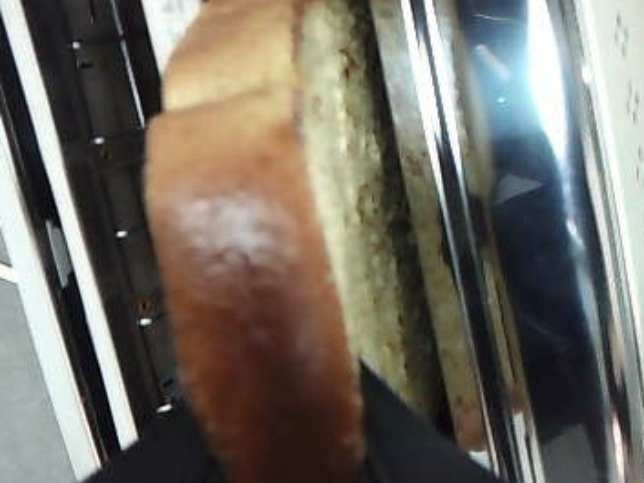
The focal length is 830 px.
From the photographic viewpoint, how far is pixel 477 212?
5.80 inches

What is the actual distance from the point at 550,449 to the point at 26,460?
0.49 metres

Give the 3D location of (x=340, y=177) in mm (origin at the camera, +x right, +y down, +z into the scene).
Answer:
(3, -11, 143)

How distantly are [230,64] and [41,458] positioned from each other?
0.52m

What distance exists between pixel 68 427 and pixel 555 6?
0.17 metres

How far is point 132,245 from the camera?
0.720 feet

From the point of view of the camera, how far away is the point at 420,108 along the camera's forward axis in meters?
0.15

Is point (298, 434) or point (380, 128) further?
point (380, 128)

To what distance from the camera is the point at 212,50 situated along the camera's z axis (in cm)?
9.3

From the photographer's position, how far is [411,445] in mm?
94

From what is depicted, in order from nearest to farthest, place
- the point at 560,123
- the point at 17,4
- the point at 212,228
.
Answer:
the point at 212,228 → the point at 560,123 → the point at 17,4

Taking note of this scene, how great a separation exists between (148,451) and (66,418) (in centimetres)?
14.9

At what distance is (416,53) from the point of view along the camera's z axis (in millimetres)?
144

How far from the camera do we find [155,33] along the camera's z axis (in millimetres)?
174

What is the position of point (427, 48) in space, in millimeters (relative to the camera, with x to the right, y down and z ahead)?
(18, -34, 143)

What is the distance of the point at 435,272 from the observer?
0.15 metres

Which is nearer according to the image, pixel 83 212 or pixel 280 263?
pixel 280 263

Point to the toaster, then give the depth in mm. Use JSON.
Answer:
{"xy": [604, 79], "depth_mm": 148}
